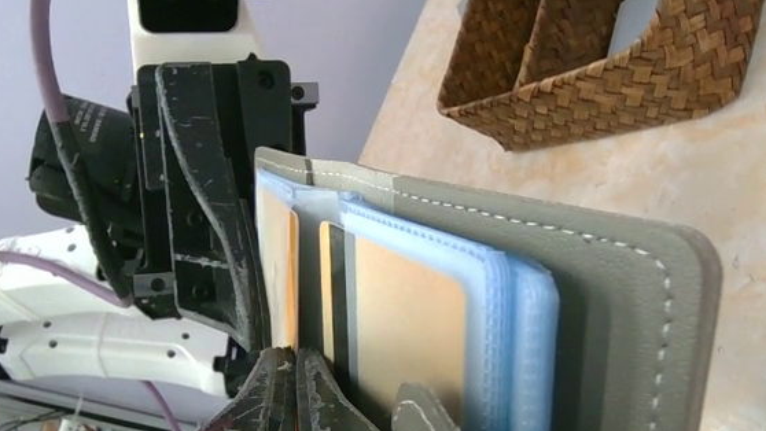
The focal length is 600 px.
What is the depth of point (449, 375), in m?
0.091
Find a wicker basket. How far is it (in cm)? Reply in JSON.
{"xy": [534, 89], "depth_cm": 37.4}
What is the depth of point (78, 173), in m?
0.288
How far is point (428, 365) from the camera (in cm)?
9.6
